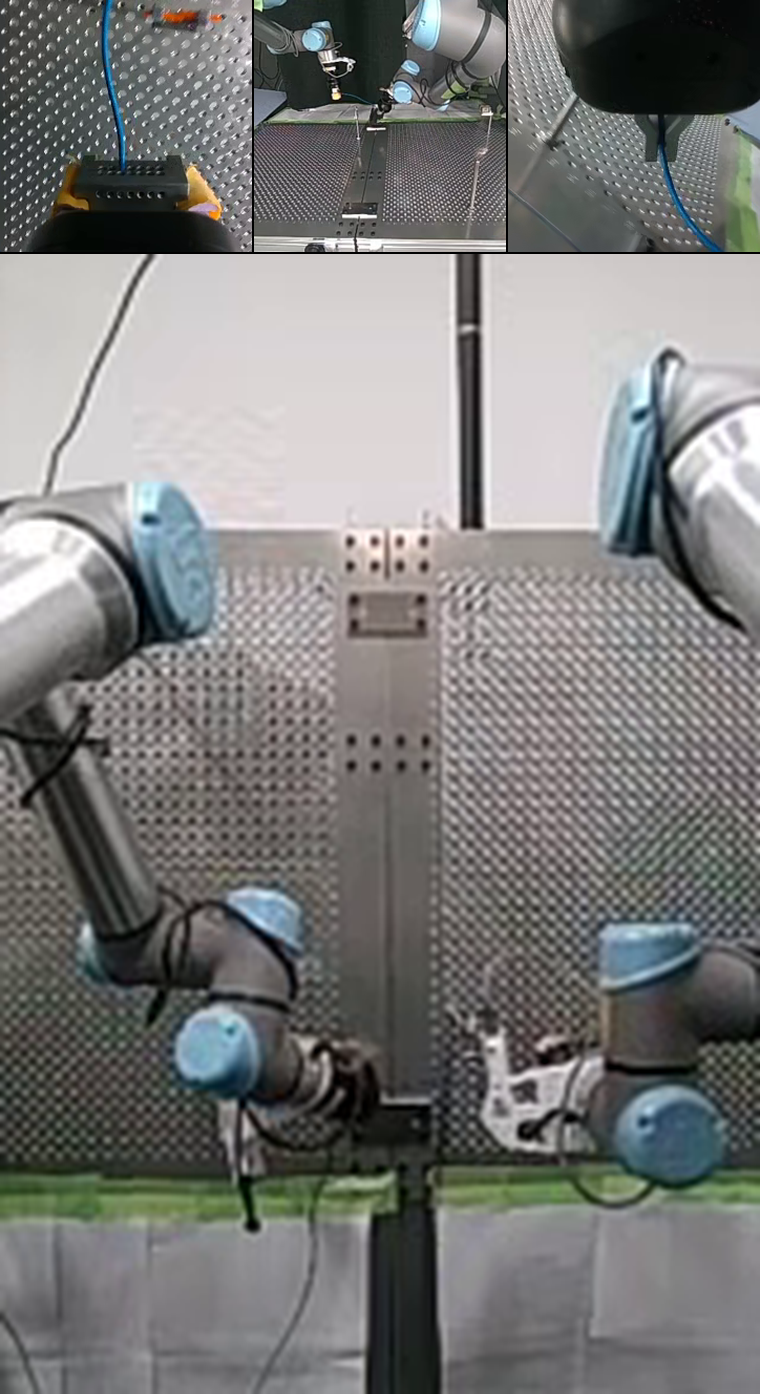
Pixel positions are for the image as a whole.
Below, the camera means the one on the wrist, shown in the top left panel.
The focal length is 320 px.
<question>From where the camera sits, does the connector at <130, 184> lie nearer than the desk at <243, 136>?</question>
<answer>yep</answer>
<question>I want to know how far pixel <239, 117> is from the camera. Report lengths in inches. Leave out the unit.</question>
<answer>13.5</answer>
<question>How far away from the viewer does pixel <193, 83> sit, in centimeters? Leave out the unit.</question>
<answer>33.6</answer>
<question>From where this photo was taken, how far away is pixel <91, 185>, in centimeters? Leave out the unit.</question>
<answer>11.5</answer>
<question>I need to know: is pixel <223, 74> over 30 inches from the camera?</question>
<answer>nope</answer>
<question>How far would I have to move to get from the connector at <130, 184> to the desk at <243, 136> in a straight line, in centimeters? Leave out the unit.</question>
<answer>26.6</answer>
